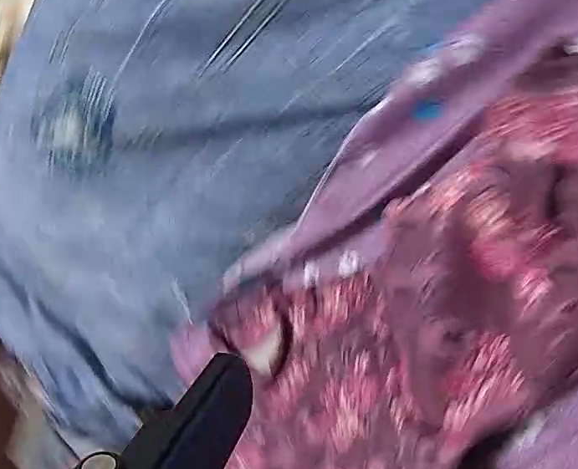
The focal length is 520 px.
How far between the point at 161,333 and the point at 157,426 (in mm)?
515

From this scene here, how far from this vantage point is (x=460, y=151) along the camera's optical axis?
1.080 feet

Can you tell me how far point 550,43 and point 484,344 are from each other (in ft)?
0.662

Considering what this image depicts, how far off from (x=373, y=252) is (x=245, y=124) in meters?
0.157

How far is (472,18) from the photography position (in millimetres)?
306

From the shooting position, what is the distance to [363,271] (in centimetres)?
35.6

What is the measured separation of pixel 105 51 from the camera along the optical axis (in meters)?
0.454

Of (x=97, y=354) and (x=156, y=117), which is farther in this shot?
(x=97, y=354)

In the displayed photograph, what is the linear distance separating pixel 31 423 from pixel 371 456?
84.9 centimetres

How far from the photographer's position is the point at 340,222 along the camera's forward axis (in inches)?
15.67

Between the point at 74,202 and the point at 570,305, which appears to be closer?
the point at 570,305

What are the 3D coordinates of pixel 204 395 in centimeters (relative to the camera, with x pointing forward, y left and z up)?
(10.1, 1.9, -3.2)

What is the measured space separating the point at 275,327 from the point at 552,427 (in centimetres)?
28.3

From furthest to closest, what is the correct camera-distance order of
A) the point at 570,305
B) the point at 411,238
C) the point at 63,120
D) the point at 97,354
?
the point at 97,354 → the point at 63,120 → the point at 411,238 → the point at 570,305

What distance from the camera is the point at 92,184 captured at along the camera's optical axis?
53.3cm

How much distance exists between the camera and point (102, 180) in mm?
525

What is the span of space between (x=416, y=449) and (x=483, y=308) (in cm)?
7.7

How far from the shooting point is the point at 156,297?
561mm

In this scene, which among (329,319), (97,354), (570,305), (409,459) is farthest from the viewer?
(97,354)

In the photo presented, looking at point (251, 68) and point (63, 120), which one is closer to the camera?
point (251, 68)

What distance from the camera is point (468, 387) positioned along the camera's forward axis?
0.217 m

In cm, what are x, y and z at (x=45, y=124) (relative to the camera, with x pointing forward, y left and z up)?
(52.5, 28.3, 11.6)

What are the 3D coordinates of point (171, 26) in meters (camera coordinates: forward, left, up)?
(0.417, 0.112, 0.177)
